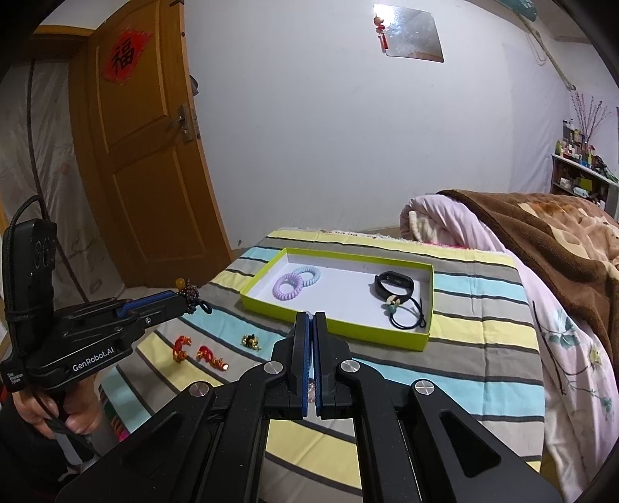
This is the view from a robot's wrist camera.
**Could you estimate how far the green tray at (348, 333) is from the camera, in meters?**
0.291 meters

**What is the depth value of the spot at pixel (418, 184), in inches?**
51.8 inches

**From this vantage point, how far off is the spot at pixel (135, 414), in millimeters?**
204 millimeters

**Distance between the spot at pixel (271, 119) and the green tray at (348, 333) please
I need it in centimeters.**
124.9 centimeters

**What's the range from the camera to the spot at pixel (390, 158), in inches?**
49.0 inches

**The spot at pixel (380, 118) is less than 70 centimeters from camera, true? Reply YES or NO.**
NO

